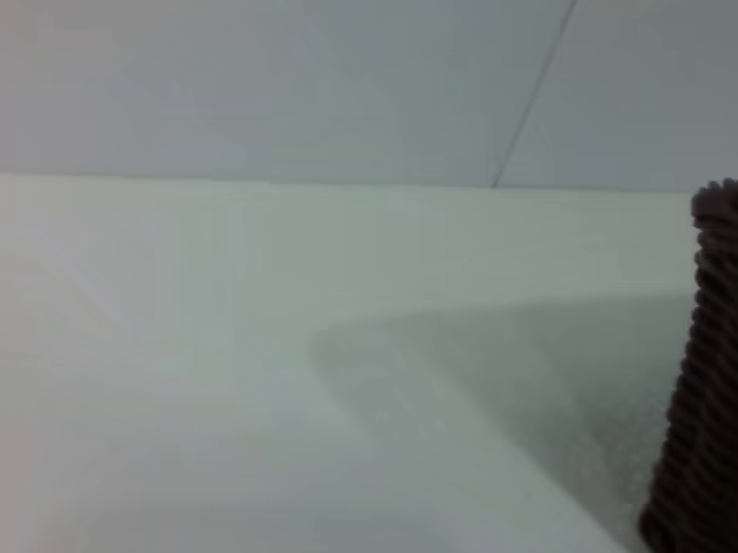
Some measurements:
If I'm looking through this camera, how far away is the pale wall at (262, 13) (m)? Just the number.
0.456
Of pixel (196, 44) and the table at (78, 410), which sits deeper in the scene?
pixel (196, 44)
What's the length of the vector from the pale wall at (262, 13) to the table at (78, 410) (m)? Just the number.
0.188
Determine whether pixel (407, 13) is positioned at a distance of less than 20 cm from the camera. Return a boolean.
false
